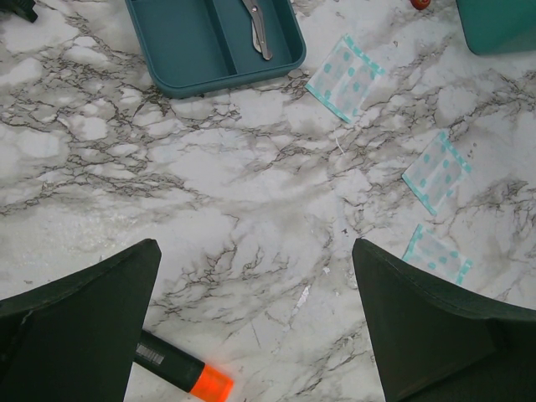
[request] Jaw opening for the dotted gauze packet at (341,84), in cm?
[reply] 6.3 cm
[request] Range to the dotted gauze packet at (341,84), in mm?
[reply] 374 mm
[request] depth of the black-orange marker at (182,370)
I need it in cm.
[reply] 28.1 cm
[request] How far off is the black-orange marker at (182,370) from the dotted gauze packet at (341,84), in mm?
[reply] 334 mm
